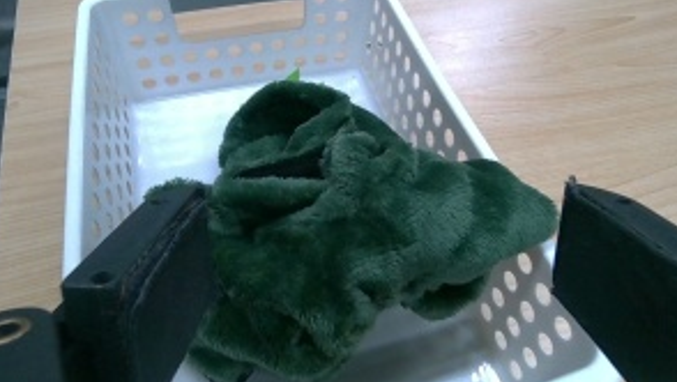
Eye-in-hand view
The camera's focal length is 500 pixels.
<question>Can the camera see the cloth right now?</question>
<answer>Yes.</answer>
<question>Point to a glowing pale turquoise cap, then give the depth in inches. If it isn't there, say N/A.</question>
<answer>N/A</answer>
